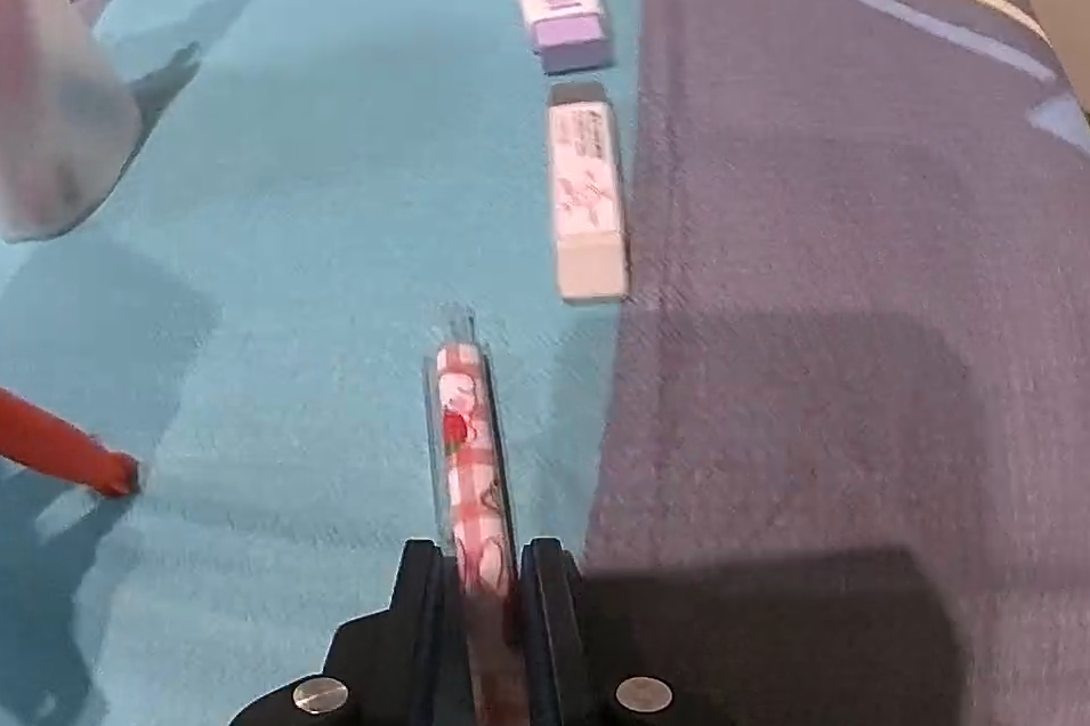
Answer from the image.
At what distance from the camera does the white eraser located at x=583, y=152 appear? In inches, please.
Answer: 6.4 in or so.
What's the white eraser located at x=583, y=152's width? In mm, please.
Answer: Maybe 16 mm.
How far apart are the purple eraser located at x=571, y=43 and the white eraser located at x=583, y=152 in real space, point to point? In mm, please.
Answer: Estimated: 45 mm.
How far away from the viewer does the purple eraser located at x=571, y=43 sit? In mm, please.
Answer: Around 181 mm.
